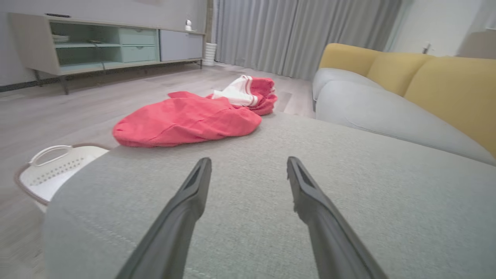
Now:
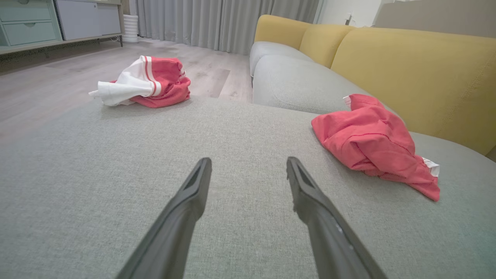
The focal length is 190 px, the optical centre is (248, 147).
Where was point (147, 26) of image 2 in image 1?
[222, 53]
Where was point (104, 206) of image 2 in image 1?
[227, 178]
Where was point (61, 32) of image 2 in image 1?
[159, 54]
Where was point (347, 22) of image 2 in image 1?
[425, 51]
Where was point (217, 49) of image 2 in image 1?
[280, 74]
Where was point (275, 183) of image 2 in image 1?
[362, 187]
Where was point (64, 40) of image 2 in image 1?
[160, 61]
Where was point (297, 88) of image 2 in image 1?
[369, 113]
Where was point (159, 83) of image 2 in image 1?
[256, 97]
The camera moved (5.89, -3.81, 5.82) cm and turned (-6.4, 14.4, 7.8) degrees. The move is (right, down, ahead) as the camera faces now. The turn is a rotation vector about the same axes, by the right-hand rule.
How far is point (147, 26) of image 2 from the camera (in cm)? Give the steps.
In image 1: (222, 53)
Lens distortion: small
With the camera's turn undone = (222, 53) rotated by (6.4, -14.4, -7.8) degrees = (150, 24)
Shift in x = 150 - 147 = 3 px, too small to triangulate
Estimated depth ≈ 324.5 cm
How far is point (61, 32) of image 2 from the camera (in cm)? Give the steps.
In image 1: (159, 54)
Lens distortion: too large to triangulate
Estimated depth ≈ 154.1 cm
